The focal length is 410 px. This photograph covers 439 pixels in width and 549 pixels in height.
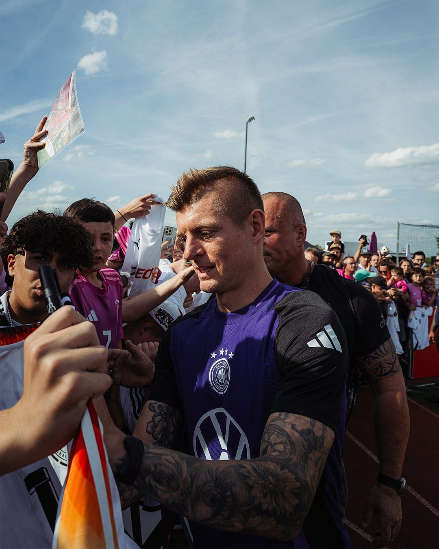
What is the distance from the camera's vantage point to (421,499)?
4648 mm

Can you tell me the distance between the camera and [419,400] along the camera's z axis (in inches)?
332

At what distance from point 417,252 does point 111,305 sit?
13.3 m

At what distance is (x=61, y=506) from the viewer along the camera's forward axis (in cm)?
105

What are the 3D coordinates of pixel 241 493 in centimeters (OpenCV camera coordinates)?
(7, 67, 125)

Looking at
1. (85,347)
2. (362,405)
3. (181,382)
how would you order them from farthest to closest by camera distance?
(362,405) → (181,382) → (85,347)

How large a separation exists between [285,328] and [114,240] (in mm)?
2776

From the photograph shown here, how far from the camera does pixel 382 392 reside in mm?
2633

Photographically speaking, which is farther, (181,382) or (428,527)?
(428,527)

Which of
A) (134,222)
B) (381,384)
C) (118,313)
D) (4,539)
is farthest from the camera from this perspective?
(134,222)

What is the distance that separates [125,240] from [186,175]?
6.32ft

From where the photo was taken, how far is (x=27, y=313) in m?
2.22

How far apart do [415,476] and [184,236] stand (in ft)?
16.5

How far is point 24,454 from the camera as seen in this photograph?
3.11ft

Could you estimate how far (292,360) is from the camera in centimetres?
154

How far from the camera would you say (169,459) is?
1.29m

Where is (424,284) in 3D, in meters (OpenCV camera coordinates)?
(5.50, 0.28, 10.91)

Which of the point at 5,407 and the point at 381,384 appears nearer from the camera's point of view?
the point at 5,407

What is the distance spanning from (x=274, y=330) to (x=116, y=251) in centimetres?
260

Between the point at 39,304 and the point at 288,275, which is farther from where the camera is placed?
the point at 288,275

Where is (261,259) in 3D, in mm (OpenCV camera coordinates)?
(210, -76, 2027)

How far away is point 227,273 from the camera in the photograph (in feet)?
6.22

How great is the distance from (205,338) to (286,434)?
0.64 metres
